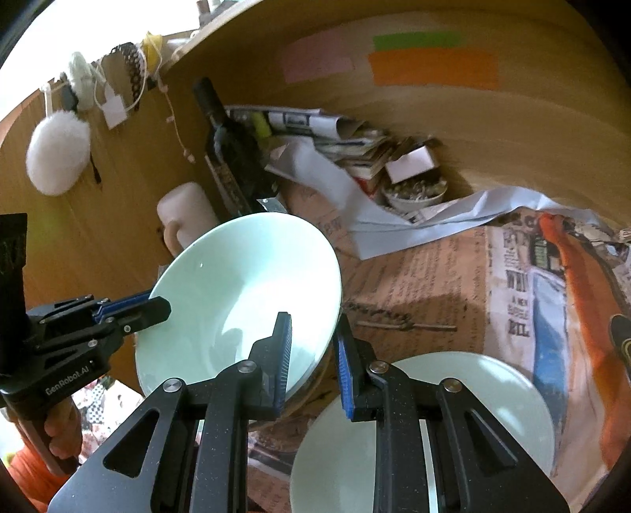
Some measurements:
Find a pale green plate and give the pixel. (493,395)
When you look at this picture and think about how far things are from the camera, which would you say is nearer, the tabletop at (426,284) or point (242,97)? The tabletop at (426,284)
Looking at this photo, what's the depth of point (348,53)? 11.5 inches
